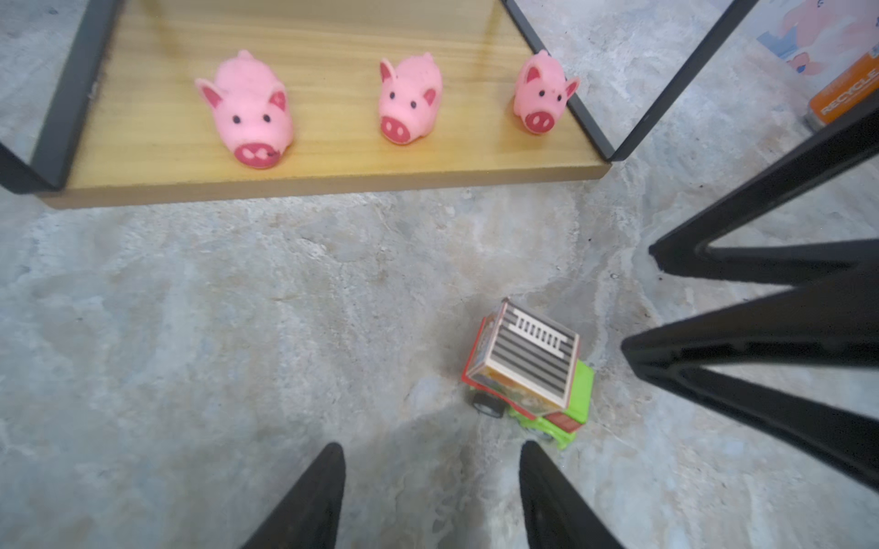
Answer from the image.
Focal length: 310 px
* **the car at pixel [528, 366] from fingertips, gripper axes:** 0.03 m right, 0.02 m up, 0.02 m forward
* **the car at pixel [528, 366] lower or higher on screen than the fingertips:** higher
